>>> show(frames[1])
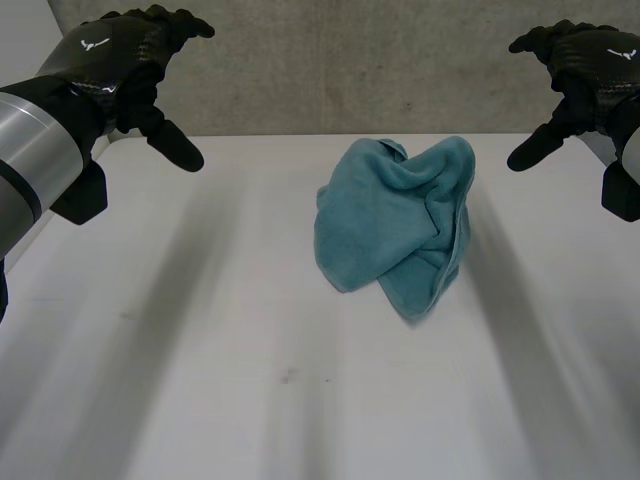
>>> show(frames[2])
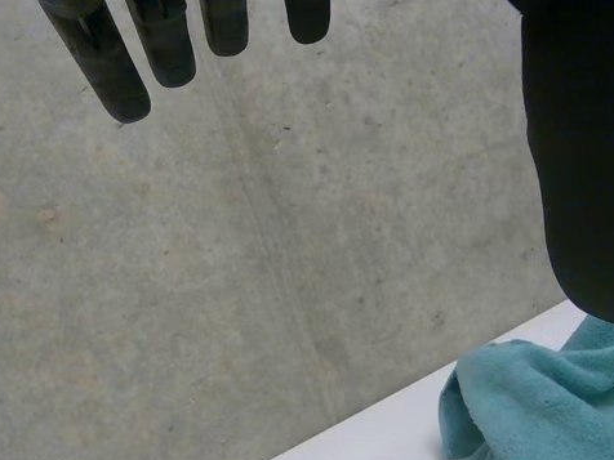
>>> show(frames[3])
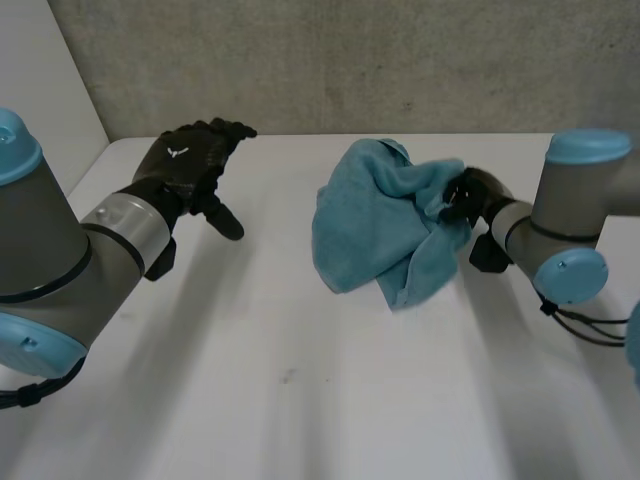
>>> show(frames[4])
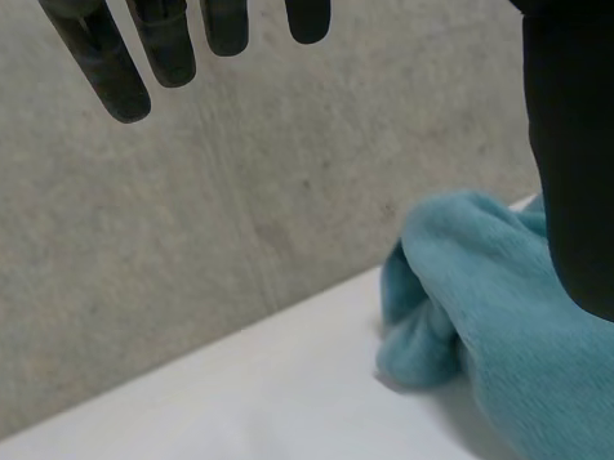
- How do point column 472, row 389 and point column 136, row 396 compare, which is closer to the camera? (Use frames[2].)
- point column 472, row 389
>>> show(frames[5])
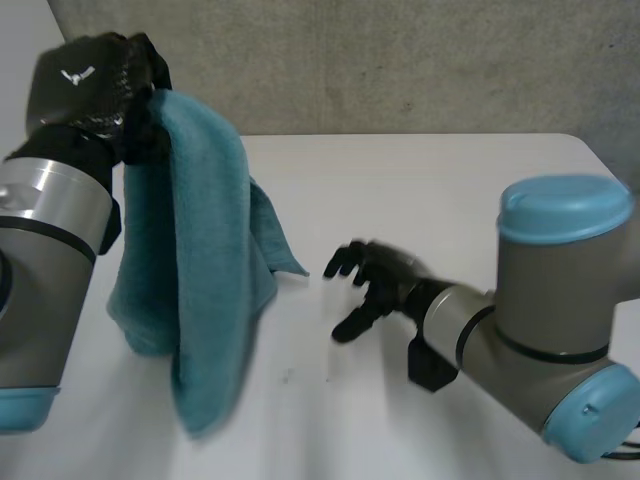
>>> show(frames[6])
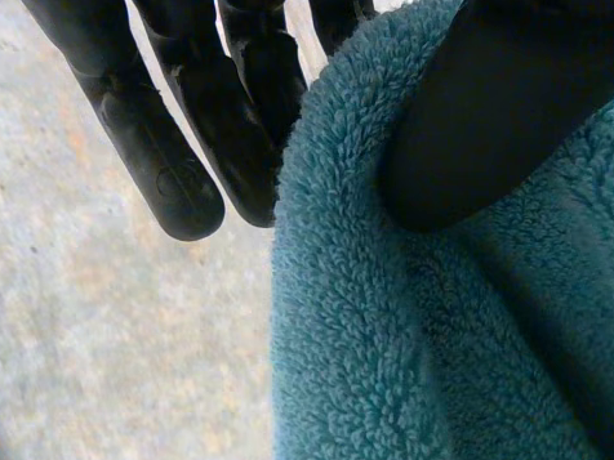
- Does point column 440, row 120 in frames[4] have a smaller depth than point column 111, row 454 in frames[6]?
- no
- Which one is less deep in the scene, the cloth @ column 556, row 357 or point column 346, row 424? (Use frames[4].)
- the cloth @ column 556, row 357
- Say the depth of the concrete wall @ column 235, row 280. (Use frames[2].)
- 69.0 centimeters
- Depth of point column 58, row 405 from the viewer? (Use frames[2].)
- 61.8 centimeters
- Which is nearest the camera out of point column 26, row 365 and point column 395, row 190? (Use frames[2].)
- point column 26, row 365
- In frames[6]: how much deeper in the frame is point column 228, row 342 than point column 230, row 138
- 55.3 centimeters
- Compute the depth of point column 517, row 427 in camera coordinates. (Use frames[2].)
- 39.8 centimeters
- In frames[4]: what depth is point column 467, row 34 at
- 78.5 centimeters
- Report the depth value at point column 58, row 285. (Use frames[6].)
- 67.6 centimeters
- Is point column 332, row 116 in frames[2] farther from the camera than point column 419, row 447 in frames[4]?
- yes
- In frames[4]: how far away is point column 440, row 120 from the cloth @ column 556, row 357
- 53.3 centimeters
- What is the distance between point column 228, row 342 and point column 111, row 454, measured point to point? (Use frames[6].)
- 20.6 centimeters
